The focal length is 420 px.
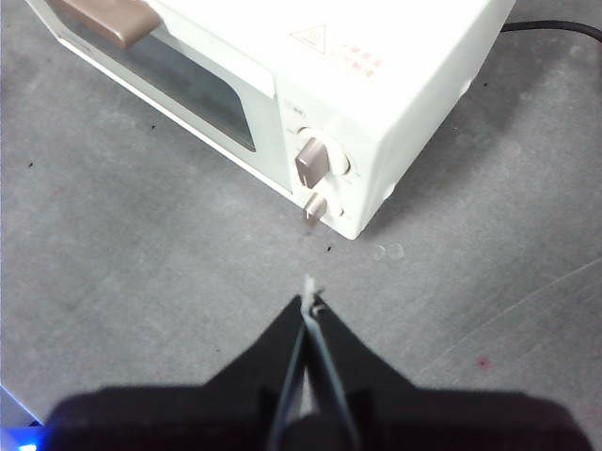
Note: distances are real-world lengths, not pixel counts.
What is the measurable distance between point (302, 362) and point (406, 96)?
140 mm

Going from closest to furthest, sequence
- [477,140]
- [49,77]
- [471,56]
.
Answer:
[471,56] → [477,140] → [49,77]

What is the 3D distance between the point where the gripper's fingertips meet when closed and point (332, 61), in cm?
12.6

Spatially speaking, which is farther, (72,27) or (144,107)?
(144,107)

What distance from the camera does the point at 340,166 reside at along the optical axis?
0.243 metres

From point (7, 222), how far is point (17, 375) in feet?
0.462

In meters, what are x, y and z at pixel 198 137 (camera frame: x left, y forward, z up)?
(0.110, 0.423, 0.086)

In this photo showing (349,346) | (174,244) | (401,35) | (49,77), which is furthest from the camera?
(49,77)

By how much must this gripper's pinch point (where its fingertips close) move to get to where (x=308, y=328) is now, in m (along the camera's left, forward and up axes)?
(0.000, -0.025, -0.001)

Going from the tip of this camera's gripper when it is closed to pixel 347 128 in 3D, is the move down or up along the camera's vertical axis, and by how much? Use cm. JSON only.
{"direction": "up", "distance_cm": 7.3}

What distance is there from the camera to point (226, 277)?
1.240 ft

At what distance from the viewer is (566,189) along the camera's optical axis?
399mm

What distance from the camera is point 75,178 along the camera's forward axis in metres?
0.411

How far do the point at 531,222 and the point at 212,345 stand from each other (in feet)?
1.002

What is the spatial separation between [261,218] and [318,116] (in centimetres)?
19.3

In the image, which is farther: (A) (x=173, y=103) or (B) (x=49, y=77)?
(B) (x=49, y=77)

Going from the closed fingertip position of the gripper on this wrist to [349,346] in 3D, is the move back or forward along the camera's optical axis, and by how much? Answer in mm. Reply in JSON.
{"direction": "back", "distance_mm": 38}

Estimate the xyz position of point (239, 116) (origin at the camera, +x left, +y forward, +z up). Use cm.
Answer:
(4.8, 29.5, 7.5)

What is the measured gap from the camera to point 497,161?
1.345ft

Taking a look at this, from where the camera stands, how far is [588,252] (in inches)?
14.95

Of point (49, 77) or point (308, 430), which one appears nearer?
point (308, 430)

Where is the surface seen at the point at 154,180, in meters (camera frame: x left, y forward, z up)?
(0.148, 0.410, 0.042)

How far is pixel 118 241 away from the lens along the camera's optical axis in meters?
0.391

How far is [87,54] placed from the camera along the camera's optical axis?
1.324ft

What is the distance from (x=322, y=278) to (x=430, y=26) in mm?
226

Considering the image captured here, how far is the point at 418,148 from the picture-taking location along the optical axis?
334 millimetres

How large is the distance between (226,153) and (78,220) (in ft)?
0.502
